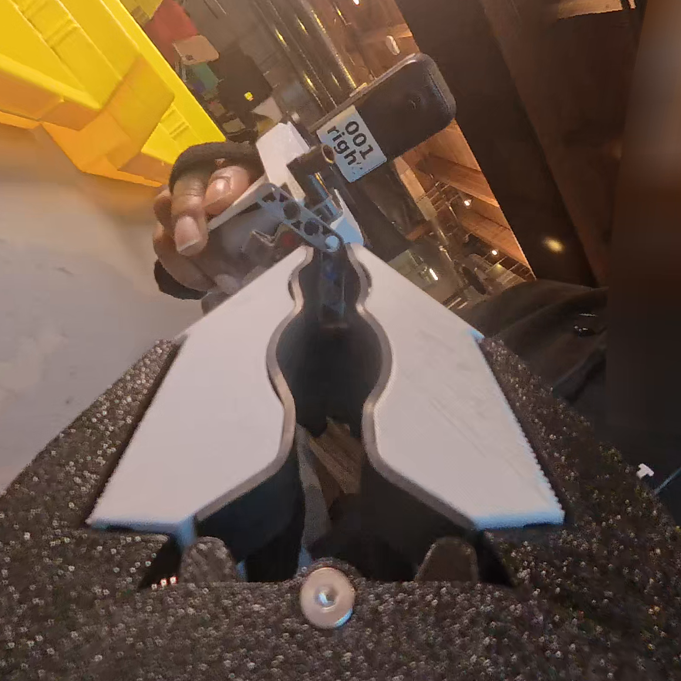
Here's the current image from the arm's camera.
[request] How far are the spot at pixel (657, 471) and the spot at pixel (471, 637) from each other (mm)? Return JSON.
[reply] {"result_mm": 268}
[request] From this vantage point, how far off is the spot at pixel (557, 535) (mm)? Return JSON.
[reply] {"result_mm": 65}
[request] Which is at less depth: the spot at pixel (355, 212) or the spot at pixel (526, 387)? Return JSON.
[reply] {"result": "spot at pixel (526, 387)"}
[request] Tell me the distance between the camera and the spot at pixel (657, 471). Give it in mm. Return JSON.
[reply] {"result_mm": 264}
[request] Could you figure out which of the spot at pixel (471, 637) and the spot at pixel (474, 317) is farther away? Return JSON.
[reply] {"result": "spot at pixel (474, 317)"}
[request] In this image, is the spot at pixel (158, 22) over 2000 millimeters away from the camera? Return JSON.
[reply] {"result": true}
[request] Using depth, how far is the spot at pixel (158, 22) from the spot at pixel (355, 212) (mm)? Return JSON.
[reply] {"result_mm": 3194}
